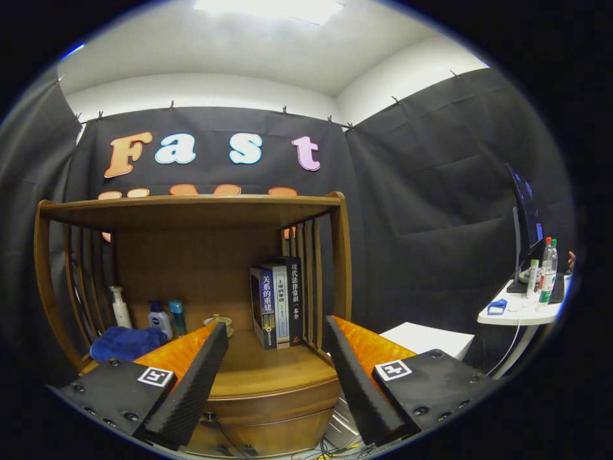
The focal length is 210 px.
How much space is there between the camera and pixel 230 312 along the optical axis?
1.798 feet

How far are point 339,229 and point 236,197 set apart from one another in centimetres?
16.7

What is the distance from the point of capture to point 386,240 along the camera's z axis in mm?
1194

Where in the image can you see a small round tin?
[228,329]

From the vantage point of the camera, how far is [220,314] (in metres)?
0.533

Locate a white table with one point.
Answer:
[523,310]

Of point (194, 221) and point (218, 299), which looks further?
point (218, 299)

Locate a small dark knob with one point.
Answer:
(209,421)

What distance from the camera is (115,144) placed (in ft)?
2.250

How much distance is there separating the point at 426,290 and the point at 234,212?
1.055 m

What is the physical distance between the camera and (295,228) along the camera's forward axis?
1.779 ft

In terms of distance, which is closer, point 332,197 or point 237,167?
point 332,197

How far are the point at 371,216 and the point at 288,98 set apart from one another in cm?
142.1

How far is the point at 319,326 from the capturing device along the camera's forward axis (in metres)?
0.390

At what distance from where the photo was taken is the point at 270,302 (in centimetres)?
43.8

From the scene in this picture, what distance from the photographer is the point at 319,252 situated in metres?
0.413

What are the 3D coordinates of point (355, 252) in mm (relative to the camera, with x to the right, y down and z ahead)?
(316, 160, 1291)

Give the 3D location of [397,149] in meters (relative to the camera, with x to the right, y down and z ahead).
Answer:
(0.614, -0.596, 1.184)

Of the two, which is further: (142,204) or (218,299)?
(218,299)

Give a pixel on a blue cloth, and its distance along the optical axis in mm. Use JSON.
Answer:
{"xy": [126, 343], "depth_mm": 251}

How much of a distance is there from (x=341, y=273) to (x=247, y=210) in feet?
0.623

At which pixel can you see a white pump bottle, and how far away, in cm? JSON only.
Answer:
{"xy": [121, 308], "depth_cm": 33.9}
